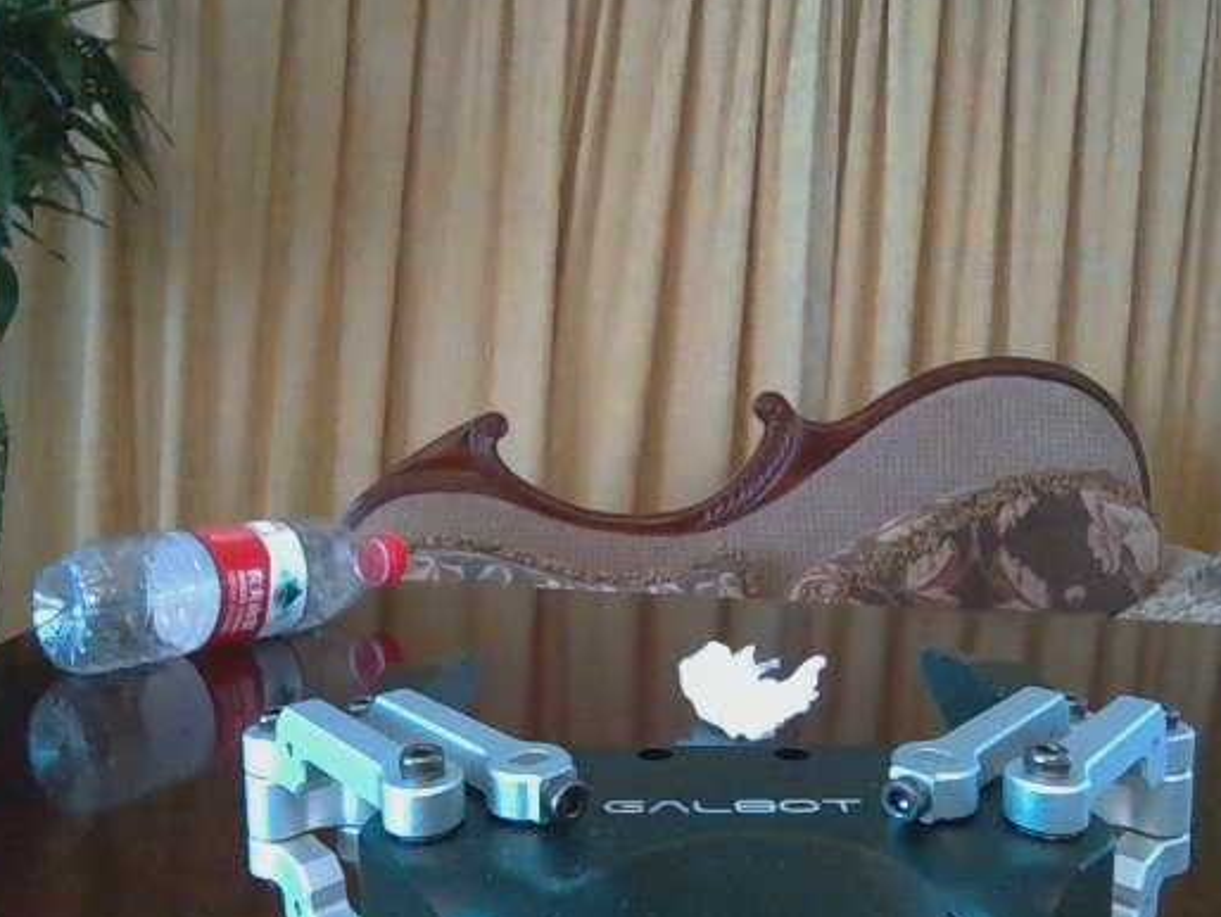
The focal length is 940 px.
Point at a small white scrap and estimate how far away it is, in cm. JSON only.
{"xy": [728, 687], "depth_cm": 42.6}
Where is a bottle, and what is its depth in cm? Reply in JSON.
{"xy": [119, 604], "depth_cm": 43.0}
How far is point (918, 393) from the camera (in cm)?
188.9
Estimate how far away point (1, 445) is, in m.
1.75
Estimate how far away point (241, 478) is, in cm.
233.3
